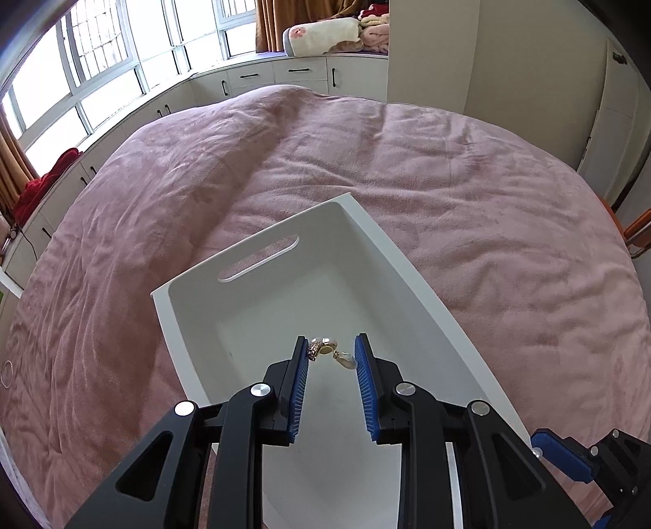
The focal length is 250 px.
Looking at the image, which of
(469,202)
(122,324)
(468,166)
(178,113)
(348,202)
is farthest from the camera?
(178,113)

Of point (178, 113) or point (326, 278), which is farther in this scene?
point (178, 113)

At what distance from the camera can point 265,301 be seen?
0.266 meters

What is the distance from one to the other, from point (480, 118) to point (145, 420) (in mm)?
1510

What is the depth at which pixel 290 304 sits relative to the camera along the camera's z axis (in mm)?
268

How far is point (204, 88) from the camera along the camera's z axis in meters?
1.281

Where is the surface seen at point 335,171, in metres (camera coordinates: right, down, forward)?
(0.011, -0.179, 0.380)

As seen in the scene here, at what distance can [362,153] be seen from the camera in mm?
417

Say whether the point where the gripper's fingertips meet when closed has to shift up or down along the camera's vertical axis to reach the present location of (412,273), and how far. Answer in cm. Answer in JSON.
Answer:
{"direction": "up", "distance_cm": 4.0}

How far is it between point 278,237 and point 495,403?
0.707 feet

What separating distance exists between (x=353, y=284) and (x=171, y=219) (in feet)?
0.887

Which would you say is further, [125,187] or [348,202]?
[125,187]

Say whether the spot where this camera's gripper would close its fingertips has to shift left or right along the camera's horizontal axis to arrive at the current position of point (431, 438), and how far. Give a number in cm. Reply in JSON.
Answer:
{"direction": "right", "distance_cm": 3.0}

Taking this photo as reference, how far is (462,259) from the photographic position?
0.970ft

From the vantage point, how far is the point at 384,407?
0.249 ft

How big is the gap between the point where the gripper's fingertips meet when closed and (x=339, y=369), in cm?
12.1

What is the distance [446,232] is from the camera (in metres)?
0.318

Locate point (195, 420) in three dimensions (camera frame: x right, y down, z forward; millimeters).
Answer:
(-43, 45, 64)

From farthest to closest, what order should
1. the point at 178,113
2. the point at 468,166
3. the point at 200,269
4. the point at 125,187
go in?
the point at 178,113 → the point at 125,187 → the point at 468,166 → the point at 200,269

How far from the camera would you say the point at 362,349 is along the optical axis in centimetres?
10.9

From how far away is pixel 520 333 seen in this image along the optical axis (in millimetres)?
240

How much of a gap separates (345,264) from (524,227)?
12.81 inches

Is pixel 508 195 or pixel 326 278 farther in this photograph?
pixel 508 195

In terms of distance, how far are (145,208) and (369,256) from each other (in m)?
0.384

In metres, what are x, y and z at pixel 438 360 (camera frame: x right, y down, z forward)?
(0.089, 0.064, 0.181)

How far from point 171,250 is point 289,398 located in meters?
0.296

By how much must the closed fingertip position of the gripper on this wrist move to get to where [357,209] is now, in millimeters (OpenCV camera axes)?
(24, -94, 72)
